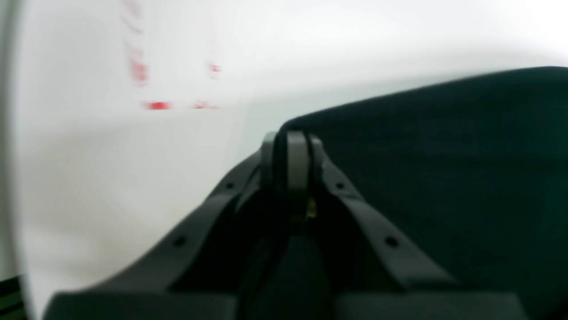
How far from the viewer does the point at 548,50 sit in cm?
21.5

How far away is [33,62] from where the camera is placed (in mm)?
269

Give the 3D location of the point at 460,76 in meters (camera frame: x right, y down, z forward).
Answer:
(0.160, -0.080, 0.222)

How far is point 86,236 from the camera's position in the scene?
25.3 centimetres

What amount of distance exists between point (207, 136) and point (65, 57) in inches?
7.52

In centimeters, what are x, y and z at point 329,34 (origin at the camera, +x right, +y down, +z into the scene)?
(4.0, -12.6, 23.7)

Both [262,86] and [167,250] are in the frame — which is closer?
[167,250]

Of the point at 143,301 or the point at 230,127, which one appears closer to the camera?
the point at 143,301

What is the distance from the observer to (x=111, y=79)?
257mm

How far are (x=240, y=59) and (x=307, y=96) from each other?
0.079 m

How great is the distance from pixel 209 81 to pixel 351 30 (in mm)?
151

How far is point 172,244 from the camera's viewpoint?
0.063m

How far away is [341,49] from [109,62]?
24.6 centimetres

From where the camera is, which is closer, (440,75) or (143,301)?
(143,301)

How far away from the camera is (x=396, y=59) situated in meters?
0.230

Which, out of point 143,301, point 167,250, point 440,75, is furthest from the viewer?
point 440,75

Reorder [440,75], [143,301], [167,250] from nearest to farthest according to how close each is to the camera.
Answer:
[143,301] < [167,250] < [440,75]

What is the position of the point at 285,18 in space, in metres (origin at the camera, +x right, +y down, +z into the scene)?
(-0.004, -0.145, 0.242)

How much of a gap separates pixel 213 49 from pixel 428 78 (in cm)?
21.4

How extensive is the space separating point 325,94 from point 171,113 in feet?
0.519

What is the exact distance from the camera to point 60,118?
10.30 inches

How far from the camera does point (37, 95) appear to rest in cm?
26.7

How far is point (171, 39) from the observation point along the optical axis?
252mm
